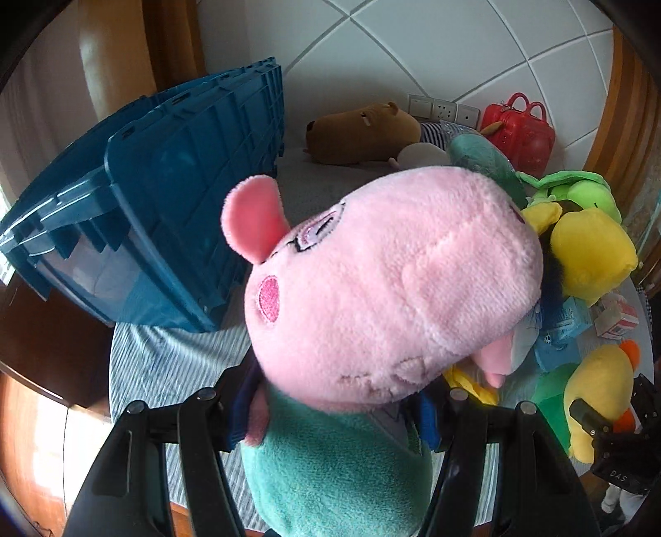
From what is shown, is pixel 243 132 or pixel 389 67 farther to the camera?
pixel 389 67

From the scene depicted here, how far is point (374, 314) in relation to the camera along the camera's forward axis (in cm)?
6.5

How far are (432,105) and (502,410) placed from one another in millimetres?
858

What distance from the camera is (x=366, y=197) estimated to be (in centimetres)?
7.4

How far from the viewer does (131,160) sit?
4.32 inches

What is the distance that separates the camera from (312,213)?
51.1 cm

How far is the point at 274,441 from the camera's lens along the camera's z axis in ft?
0.248

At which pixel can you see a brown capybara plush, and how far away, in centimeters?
(364, 132), 52.6 centimeters

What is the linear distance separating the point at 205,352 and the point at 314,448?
323 millimetres

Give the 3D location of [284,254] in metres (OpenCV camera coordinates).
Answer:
(-0.015, -0.008, 0.085)

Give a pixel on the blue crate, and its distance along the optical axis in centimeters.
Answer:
(166, 198), 15.3 centimeters

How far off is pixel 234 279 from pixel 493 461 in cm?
42.1

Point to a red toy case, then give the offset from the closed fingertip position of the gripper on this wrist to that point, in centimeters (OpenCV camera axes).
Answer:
(521,128), offset (51.2, -43.8, 31.2)

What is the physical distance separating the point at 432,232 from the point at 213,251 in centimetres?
22.7

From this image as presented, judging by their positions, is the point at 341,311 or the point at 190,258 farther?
the point at 190,258

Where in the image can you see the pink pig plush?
(385, 290)

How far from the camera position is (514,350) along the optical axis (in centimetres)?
23.4

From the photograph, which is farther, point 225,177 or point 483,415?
point 225,177

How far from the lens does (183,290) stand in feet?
0.643

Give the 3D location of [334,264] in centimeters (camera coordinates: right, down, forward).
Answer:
(0.1, -0.4, 7.1)

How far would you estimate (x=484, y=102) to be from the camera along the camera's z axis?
573 mm

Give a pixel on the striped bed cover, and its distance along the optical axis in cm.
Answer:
(166, 359), 32.6 cm
